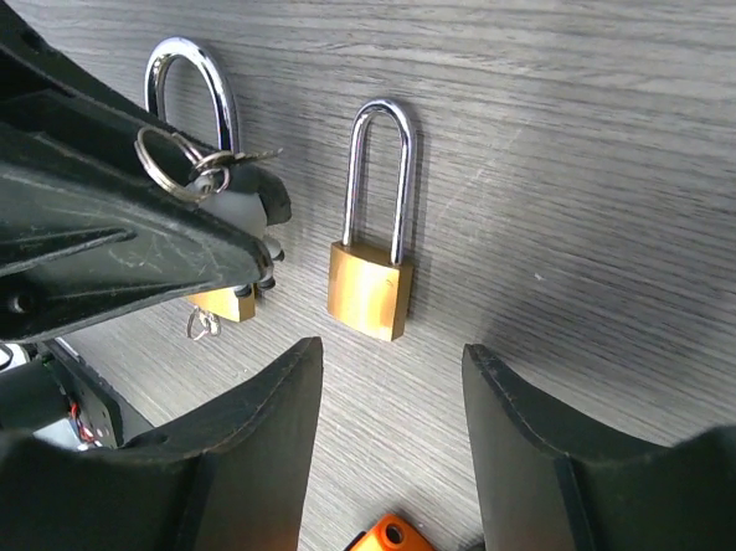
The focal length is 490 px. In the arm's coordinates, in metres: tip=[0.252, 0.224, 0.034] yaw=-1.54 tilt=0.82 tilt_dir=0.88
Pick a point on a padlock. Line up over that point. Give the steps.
Padlock: pixel (371, 291)
Where the gripper would land: (427, 334)
Gap right in the image ≈ -0.014 m
Gap up in the image ≈ 0.016 m
Image right, in the arm's axes = (cos(yaw), sin(yaw)) = (cos(-1.54), sin(-1.54)) = (0.031, -1.000)
Image up, in the arm's axes = (-sin(yaw), cos(yaw)) = (1.000, 0.031)
Move = gap right × image right + gap up × image up = -0.014 × (0.031, -1.000) + 0.016 × (1.000, 0.031) = (0.016, 0.014) m
New position = tip + move = (0.252, 0.224) + (0.016, 0.014) = (0.268, 0.238) m
Distance to move = √(0.016² + 0.014²) = 0.021 m
Lined up to begin with (within 0.02 m)? 0.021 ≥ 0.02, so no
